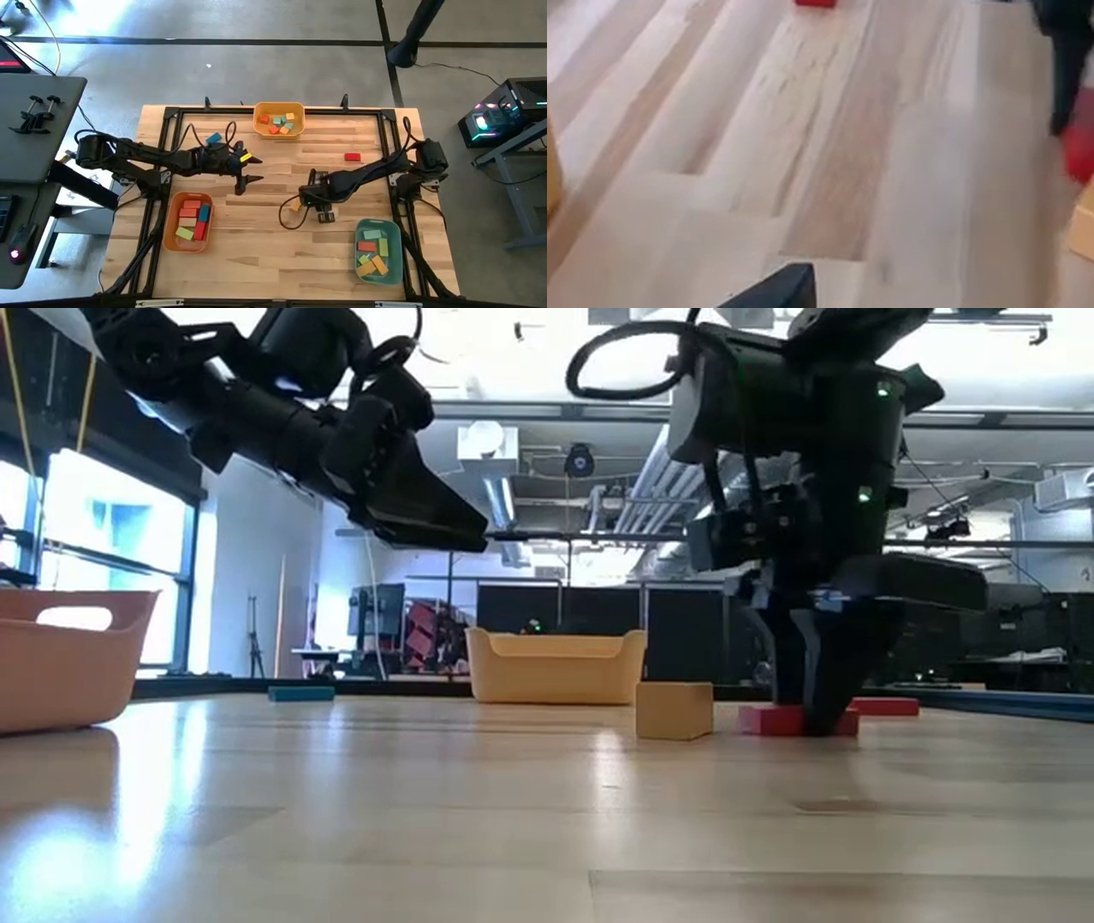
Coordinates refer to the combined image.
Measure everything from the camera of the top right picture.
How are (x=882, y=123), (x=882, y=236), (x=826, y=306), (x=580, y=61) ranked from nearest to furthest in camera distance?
(x=826, y=306), (x=882, y=236), (x=882, y=123), (x=580, y=61)

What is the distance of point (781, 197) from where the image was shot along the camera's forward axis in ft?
1.023

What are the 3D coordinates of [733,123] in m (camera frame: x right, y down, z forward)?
(-0.047, -0.017, 0.357)

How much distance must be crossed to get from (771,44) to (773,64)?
0.022 metres

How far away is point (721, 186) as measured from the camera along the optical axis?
0.321m

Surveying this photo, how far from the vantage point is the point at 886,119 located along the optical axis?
0.350 meters

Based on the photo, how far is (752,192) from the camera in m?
0.316

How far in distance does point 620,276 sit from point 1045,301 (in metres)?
0.185

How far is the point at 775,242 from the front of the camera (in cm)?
29.1

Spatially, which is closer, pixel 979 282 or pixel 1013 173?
pixel 979 282

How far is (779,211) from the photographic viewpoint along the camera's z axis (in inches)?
12.02

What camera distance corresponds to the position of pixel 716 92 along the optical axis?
380 millimetres

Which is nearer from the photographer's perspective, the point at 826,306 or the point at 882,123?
the point at 826,306

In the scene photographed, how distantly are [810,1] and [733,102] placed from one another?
11.4 centimetres

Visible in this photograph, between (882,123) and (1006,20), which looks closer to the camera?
(882,123)

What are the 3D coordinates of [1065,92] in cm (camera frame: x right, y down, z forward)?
(12.5, -3.2, 30.2)

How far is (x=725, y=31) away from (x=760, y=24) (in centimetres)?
2.3

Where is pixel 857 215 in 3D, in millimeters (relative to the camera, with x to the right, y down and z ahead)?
(18, 29, 298)

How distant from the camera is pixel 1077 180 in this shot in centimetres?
30.0

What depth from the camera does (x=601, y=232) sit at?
1.003 ft

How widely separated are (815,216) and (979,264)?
0.267ft

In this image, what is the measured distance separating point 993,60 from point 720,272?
21.6cm

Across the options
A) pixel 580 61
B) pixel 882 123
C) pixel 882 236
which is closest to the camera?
pixel 882 236
